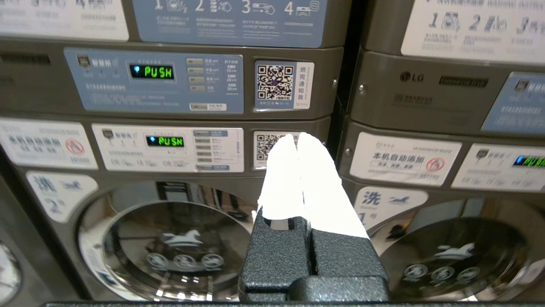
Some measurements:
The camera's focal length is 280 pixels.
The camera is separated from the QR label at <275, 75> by 18.8 in.
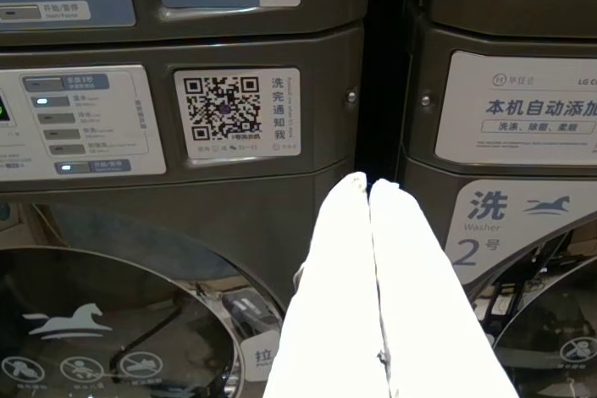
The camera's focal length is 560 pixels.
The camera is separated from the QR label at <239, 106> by 18.6 in.
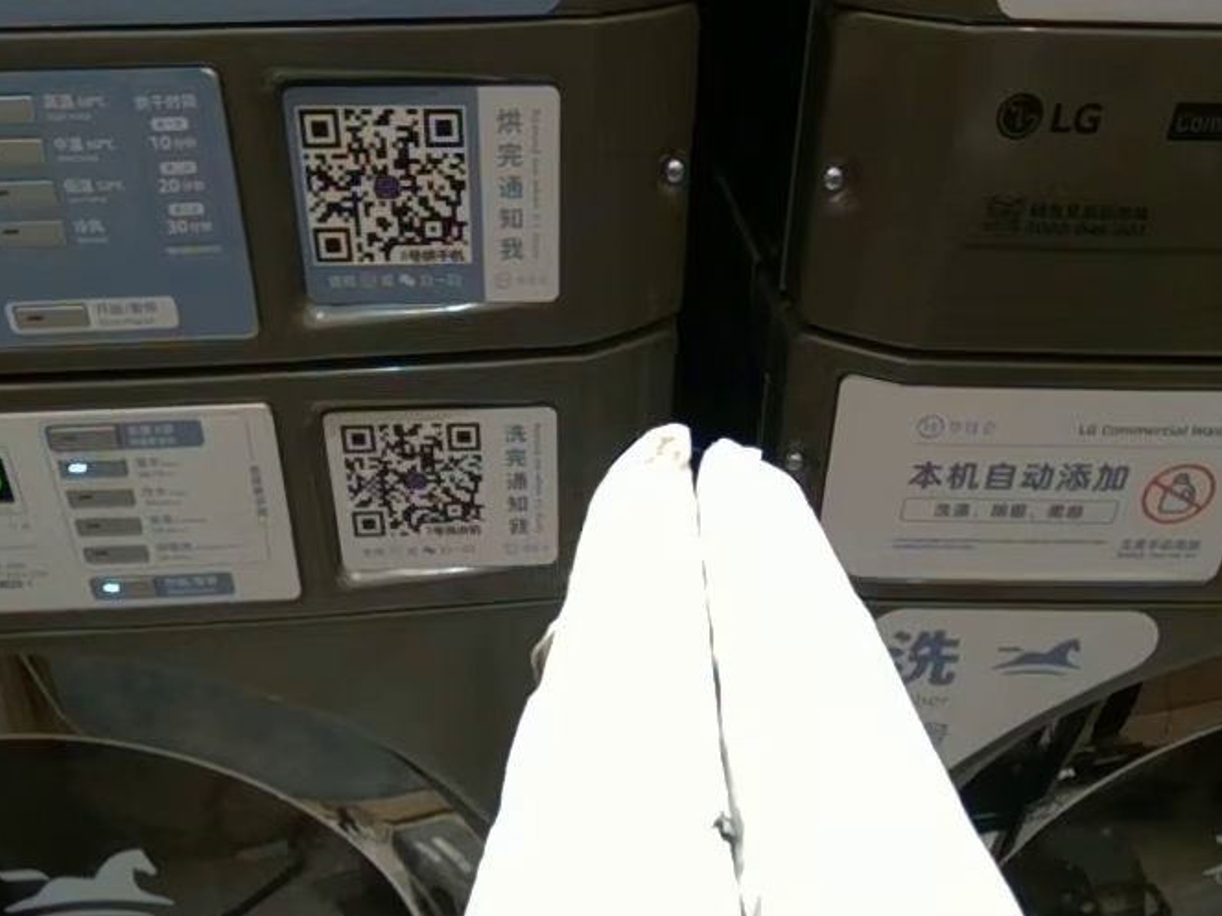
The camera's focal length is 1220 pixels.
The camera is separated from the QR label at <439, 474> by 21.5 in.
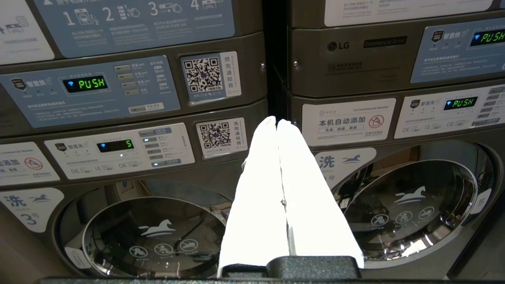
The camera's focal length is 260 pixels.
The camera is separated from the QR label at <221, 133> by 22.0 in.
